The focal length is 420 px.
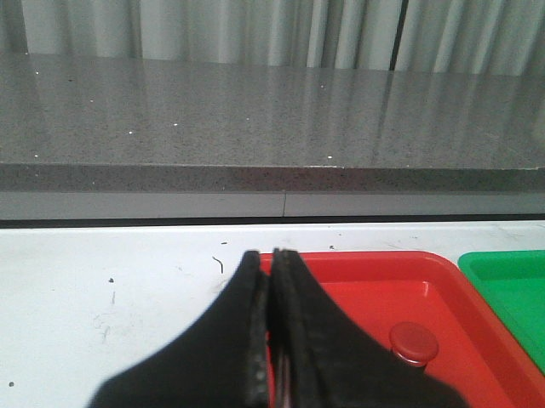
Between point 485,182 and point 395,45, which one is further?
point 395,45

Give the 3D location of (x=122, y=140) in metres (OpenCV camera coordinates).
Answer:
(-0.224, -0.066, 0.621)

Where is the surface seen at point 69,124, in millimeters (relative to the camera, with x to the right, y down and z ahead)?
(-322, -96, 666)

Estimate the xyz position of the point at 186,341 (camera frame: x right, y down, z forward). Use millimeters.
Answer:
(-15, 27, 74)

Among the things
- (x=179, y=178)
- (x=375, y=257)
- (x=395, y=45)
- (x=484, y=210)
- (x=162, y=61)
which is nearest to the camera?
(x=375, y=257)

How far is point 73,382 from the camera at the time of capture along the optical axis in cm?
37.0

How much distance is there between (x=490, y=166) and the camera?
2.067 ft

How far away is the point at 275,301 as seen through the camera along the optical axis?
10.3cm

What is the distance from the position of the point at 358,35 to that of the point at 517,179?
713 millimetres

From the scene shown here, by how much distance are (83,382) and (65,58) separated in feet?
3.071

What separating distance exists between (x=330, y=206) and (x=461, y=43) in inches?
34.82

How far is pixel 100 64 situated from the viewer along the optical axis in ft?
3.438

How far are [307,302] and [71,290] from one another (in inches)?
18.12

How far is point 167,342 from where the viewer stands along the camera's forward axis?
41.2 cm

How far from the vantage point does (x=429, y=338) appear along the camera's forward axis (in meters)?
0.338

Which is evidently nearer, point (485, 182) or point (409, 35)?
point (485, 182)

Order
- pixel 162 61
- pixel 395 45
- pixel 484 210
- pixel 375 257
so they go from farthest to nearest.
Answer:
pixel 395 45 → pixel 162 61 → pixel 484 210 → pixel 375 257

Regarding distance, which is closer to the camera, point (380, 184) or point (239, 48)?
point (380, 184)

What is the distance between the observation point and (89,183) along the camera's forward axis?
0.559m

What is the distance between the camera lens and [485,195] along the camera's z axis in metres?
0.636

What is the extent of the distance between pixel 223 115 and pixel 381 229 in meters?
0.346

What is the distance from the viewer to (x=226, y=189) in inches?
23.12

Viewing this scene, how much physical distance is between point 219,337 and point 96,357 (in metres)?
0.381
